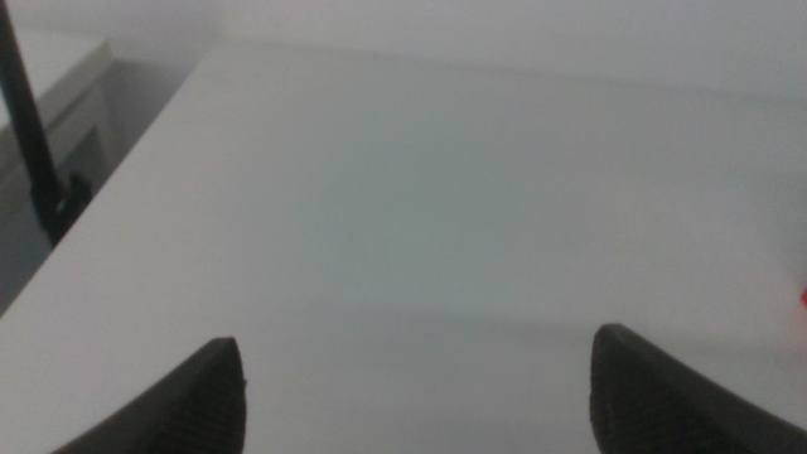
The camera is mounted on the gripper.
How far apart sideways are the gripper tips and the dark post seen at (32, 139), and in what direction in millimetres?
left: 263
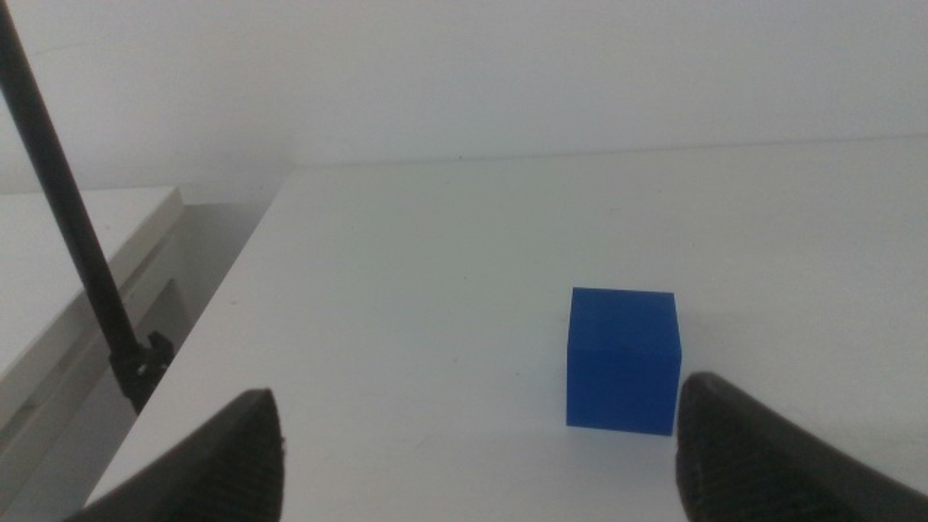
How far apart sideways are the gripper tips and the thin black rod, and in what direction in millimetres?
left: 251
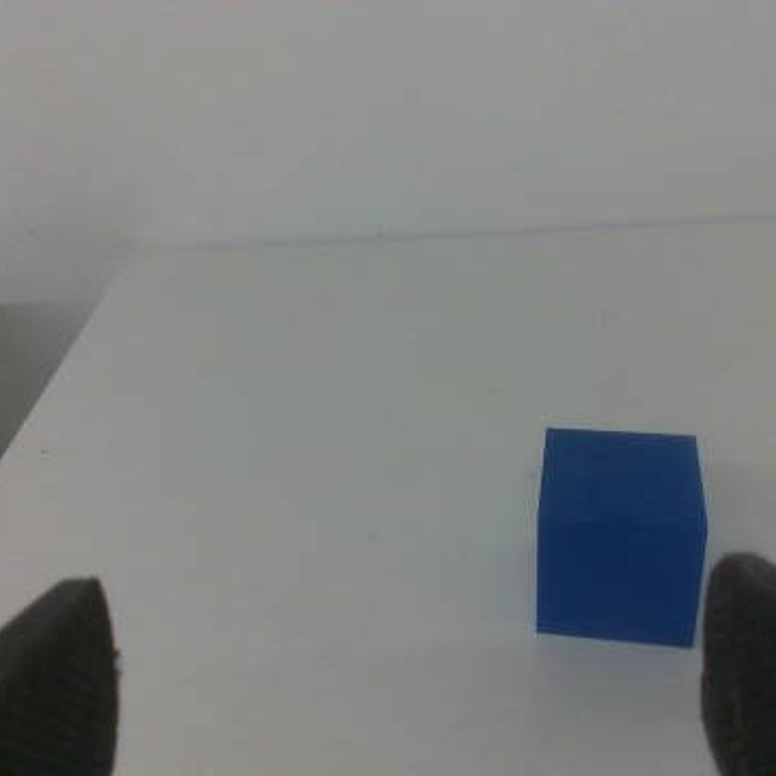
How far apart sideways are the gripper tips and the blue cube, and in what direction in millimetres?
right: 69
